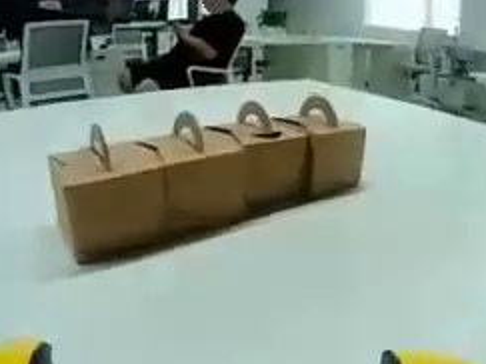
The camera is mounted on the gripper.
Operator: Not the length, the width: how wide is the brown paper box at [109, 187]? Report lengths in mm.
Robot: 101mm
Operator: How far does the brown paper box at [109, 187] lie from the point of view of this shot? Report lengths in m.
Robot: 0.373m
